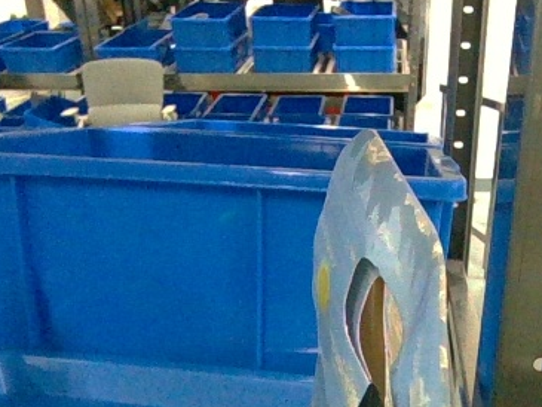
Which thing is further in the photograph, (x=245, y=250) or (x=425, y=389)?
(x=245, y=250)

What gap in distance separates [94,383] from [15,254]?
11.6cm

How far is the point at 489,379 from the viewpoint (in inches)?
11.19

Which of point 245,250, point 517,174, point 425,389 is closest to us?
point 425,389

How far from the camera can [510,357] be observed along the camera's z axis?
26.7 centimetres

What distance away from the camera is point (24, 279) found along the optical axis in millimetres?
480

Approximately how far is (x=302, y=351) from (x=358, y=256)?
0.33 metres

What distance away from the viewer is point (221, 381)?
441 millimetres

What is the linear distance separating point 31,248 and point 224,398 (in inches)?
7.34

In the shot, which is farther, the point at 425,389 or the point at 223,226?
the point at 223,226

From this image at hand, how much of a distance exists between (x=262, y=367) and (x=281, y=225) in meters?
0.11

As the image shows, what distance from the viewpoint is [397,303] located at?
9.5 centimetres

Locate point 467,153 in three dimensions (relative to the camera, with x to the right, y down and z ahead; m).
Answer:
(0.285, -0.072, 0.856)

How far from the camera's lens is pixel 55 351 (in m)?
0.49

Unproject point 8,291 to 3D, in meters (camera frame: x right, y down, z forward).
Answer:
(-0.204, 0.070, 0.488)

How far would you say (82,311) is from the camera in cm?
47.7

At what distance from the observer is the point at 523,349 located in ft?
0.86

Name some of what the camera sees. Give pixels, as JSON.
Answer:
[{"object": "pale blue bag", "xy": [377, 269]}]
